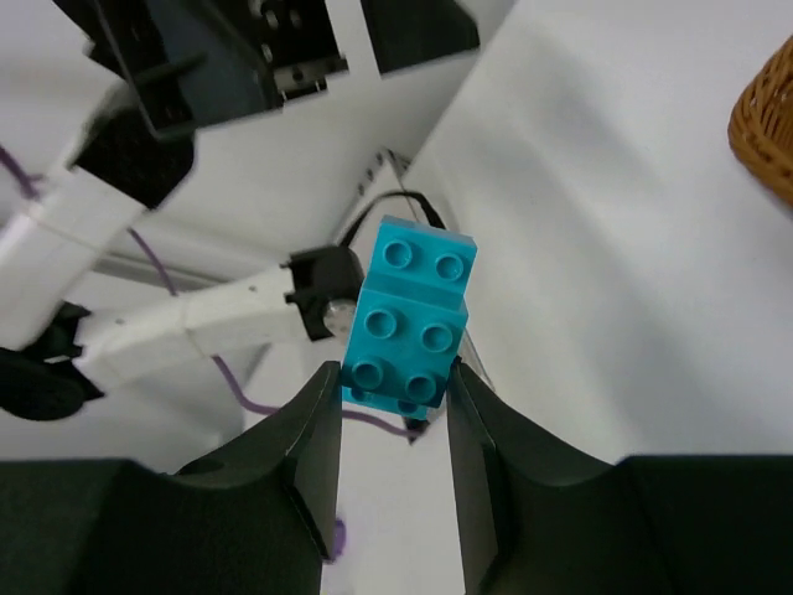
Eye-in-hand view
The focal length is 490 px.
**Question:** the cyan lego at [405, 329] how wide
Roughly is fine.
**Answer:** 0.03 m.

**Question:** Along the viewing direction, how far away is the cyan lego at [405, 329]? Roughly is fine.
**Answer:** 0.14 m.

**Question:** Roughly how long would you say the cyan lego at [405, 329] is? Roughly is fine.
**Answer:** 0.06 m.

